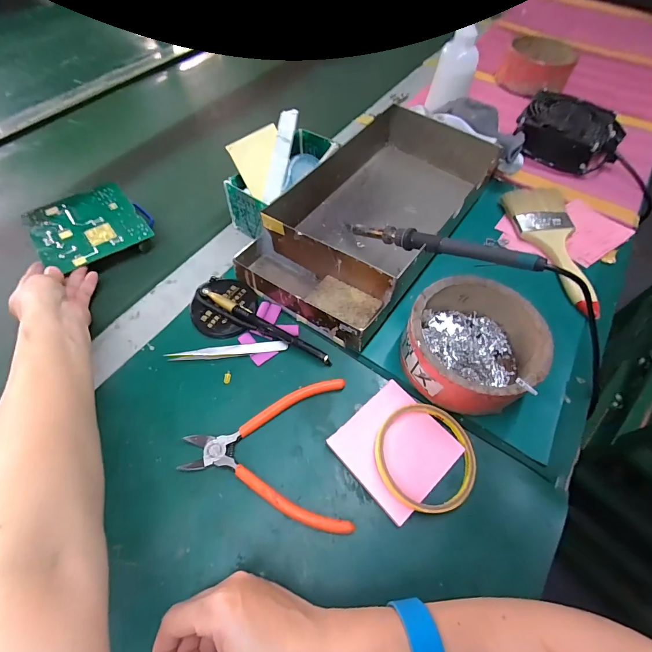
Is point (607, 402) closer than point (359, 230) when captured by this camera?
No

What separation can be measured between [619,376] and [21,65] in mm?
1317

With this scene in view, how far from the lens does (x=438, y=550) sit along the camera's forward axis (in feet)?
0.892

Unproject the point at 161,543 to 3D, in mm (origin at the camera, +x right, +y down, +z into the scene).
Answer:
(-124, 164, 267)

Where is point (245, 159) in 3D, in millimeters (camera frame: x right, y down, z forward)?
(-92, -190, 405)

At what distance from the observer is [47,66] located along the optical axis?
66.4 centimetres

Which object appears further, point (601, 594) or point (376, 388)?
point (601, 594)

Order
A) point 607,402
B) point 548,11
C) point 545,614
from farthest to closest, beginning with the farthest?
point 548,11, point 607,402, point 545,614

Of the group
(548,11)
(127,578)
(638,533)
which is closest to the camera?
(127,578)

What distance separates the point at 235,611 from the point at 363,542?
0.106 meters

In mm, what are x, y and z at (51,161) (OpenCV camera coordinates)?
(-392, -235, 505)

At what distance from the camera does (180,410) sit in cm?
31.8

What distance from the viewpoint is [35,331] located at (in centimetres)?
28.3

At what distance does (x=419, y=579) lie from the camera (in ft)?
0.858

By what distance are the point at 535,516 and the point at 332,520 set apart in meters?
0.161

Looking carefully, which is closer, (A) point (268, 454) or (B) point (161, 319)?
(A) point (268, 454)

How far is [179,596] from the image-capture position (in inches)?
9.97

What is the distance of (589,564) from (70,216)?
3.860 feet

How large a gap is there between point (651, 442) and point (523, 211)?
0.397 metres

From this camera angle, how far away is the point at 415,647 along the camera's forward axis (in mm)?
200

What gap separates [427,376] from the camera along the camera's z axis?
0.309 m

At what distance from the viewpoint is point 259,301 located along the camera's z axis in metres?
0.382

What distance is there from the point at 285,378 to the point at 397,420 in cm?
11.3
